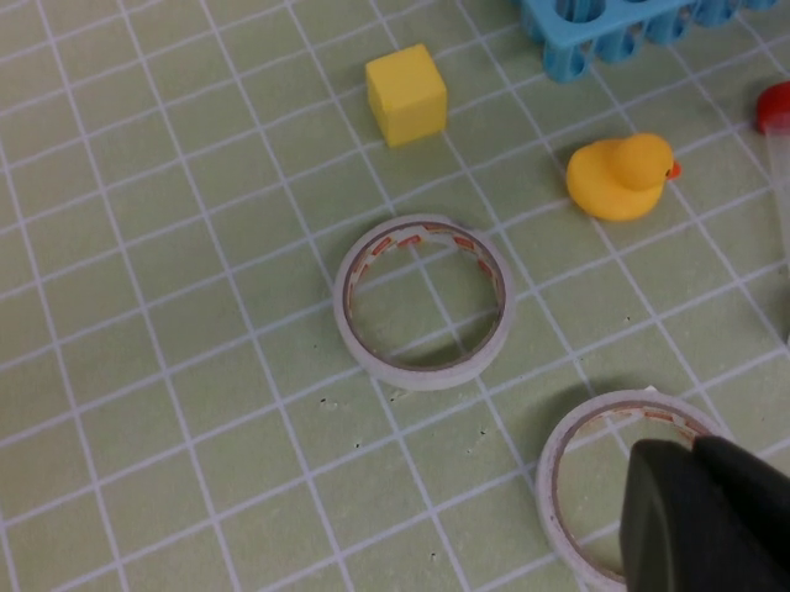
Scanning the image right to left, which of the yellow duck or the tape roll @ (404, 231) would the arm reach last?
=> the tape roll
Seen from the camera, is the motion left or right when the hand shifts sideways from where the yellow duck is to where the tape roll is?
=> left
